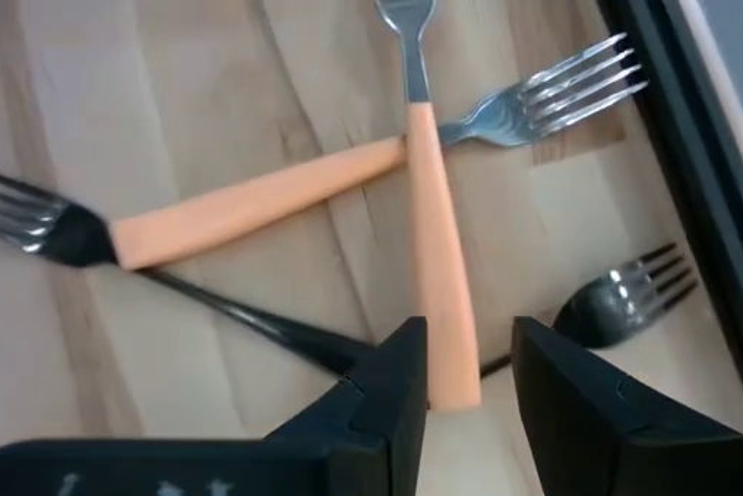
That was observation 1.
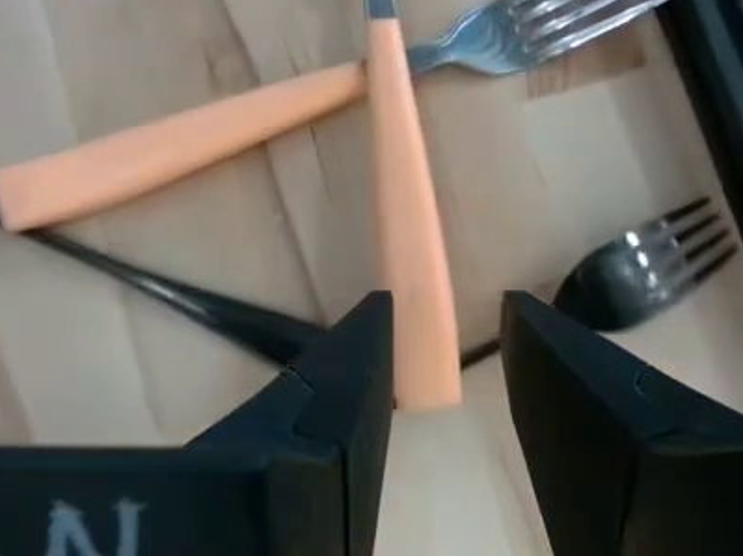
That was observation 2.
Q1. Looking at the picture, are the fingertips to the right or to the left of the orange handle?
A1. Right.

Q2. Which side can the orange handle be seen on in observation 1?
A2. Left.

